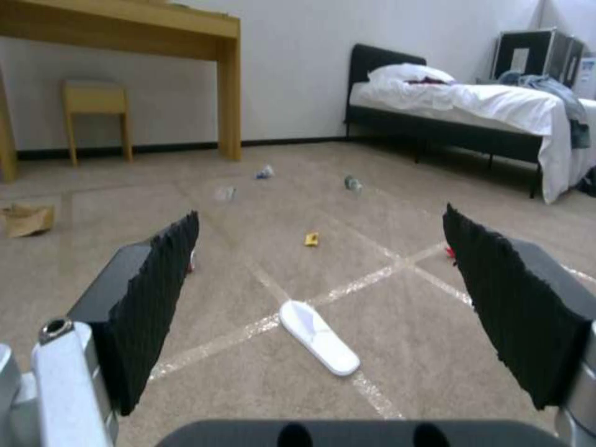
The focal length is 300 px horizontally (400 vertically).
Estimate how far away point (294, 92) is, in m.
3.108
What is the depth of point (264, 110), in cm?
294.6
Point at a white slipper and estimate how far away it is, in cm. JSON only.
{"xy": [318, 336], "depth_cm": 81.8}
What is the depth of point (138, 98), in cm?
230.2
